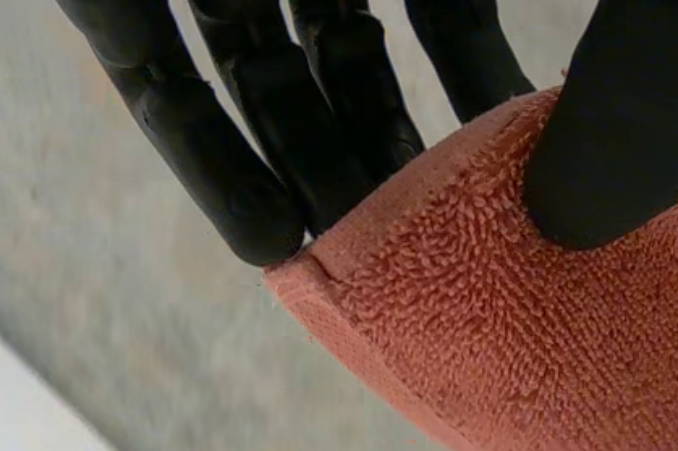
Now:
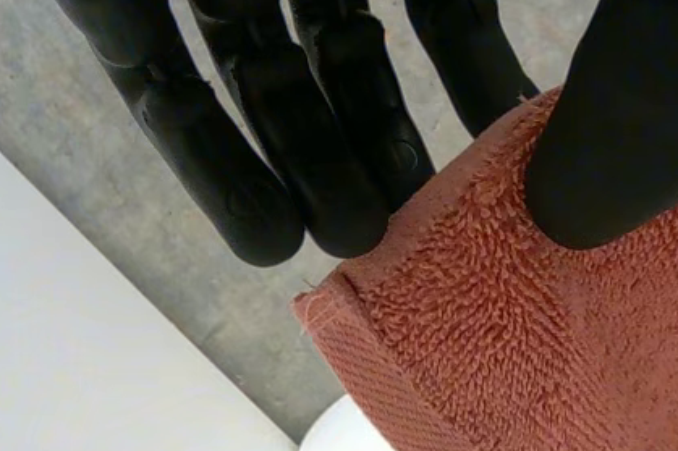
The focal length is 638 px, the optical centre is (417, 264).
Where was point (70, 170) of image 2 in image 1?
[151, 433]
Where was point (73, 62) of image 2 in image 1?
[157, 334]
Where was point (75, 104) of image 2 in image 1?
[157, 372]
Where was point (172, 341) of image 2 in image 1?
out of view
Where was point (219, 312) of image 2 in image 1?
out of view
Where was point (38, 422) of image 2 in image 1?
out of view
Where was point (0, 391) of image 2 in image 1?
out of view
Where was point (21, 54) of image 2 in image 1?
[110, 331]
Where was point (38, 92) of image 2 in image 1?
[123, 364]
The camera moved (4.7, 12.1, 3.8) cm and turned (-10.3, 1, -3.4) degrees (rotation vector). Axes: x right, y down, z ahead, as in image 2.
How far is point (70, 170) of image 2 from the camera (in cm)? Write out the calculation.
In image 1: (151, 433)
Lens distortion: small
Corrected for the turn = (151, 433) rotated by (10.3, -1, 3.4) degrees = (140, 300)
Parallax in y = 300 - 170 = 130 px
Pixels from centre = 300 - 264 = 36 px
Depth = (focal length * move down - pixels from centre * move ahead) / parallax = (638 * 12.1 - 36 * 3.8) / 130 = (7719.8 - 136.8) / 130 = 7583 / 130 = 58.3 cm
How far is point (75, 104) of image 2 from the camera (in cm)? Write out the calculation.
In image 1: (157, 372)
Lens distortion: small
Corrected for the turn = (157, 372) rotated by (10.3, -1, 3.4) degrees = (145, 241)
Parallax in y = 241 - 104 = 137 px
Pixels from centre = 241 - 264 = -23 px
Depth = (focal length * move down - pixels from centre * move ahead) / parallax = (638 * 12.1 - (-23) * 3.8) / 137 = (7719.8 - (-87.4)) / 137 = 7807.2 / 137 = 57.0 cm
